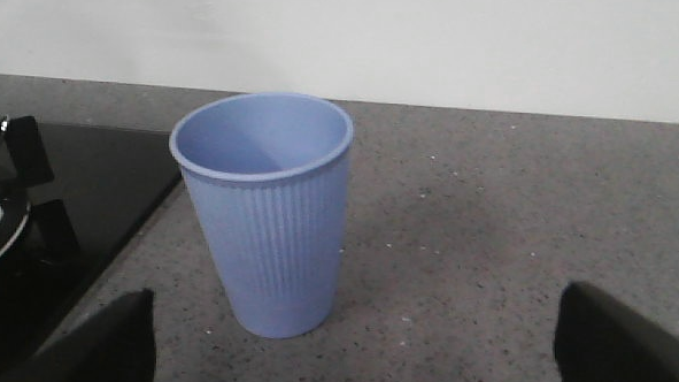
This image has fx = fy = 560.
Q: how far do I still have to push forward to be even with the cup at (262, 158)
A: I'd say 0.181 metres.
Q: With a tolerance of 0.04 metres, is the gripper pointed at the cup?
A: nope
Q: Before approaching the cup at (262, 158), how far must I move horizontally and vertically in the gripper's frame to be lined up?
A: Go 0.050 metres to the left and 0.025 metres down.
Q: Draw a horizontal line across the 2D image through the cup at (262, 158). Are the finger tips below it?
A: Yep.
